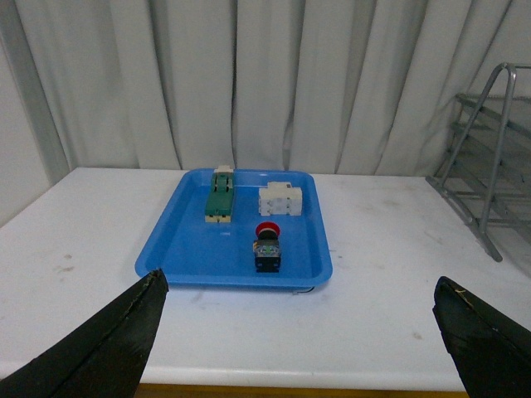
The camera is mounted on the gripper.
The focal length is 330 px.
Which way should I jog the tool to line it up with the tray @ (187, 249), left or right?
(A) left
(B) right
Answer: A
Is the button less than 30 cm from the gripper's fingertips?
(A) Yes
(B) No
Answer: B
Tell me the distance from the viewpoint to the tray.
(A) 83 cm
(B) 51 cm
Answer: B
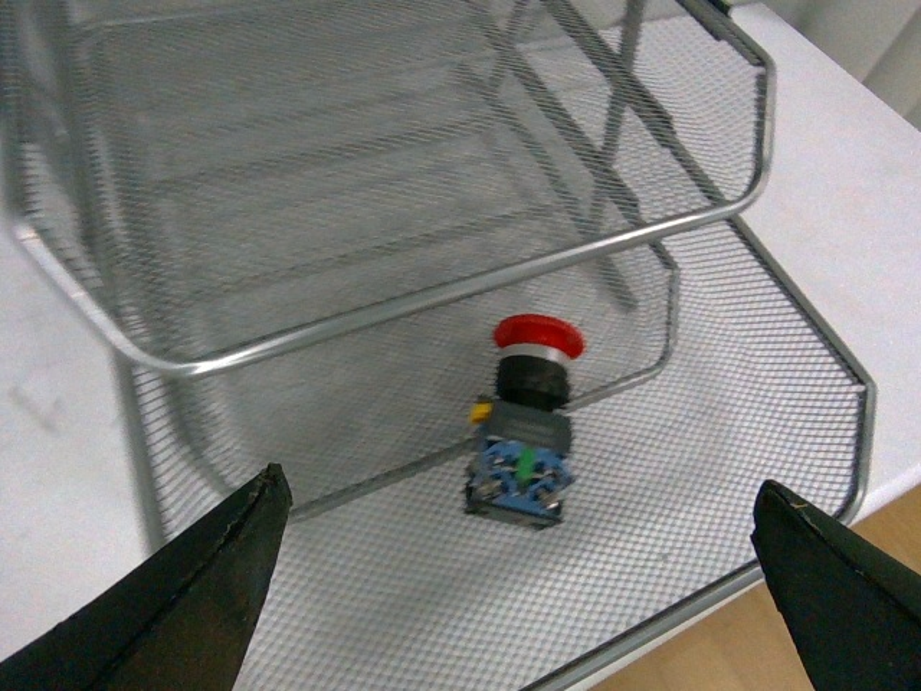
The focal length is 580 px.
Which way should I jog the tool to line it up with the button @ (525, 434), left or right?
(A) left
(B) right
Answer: B
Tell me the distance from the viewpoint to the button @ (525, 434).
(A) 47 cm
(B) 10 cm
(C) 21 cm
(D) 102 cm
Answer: C
